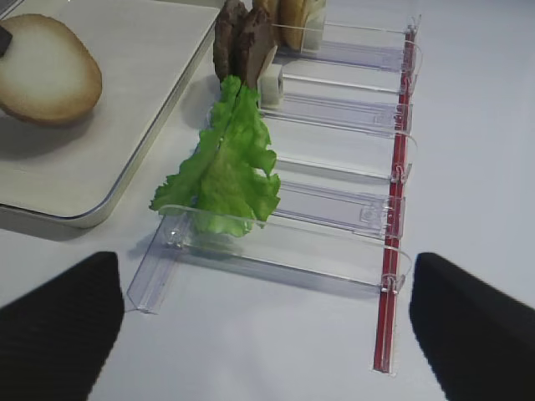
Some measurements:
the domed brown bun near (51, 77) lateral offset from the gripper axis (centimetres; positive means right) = -18.1
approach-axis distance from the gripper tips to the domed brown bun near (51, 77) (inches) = 9.9
